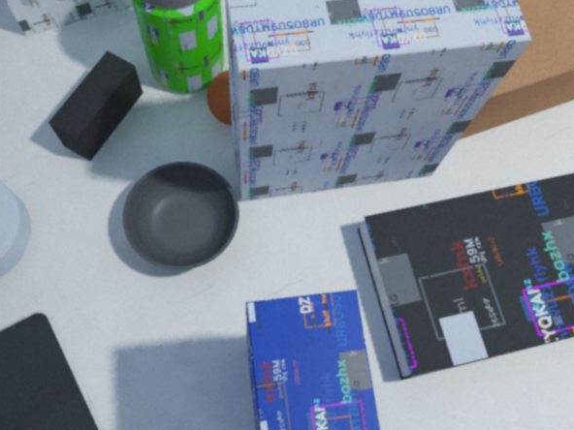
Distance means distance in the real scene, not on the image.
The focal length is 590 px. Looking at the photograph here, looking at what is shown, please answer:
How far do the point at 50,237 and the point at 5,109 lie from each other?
0.134 metres

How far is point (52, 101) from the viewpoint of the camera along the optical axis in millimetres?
543

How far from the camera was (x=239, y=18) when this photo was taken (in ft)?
1.118

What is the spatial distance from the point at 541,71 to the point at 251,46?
0.934 feet

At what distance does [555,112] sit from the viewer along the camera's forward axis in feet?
1.881

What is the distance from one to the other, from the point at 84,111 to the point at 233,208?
14.8 centimetres

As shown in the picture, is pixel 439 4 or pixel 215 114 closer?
pixel 439 4

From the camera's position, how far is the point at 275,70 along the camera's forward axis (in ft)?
1.096

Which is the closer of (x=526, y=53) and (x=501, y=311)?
(x=501, y=311)

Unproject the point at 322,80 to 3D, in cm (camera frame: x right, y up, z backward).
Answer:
(2.1, 8.1, -35.3)

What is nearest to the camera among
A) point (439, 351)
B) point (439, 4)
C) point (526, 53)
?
point (439, 4)

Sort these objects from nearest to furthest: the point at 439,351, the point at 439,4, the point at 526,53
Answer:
the point at 439,4 → the point at 439,351 → the point at 526,53

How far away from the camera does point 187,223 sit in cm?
50.7

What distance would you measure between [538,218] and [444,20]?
0.225m

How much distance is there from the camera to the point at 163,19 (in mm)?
450

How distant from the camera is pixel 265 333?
0.315 m

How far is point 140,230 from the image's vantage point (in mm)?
492

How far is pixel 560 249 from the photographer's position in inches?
19.29

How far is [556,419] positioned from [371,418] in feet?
0.825

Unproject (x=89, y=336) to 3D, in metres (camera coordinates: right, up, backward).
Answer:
(-0.159, -0.098, -0.474)

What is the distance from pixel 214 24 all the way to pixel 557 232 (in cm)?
33.5

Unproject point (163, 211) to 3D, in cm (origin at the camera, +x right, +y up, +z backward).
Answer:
(-10.7, 0.3, -50.9)

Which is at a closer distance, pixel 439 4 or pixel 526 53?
pixel 439 4
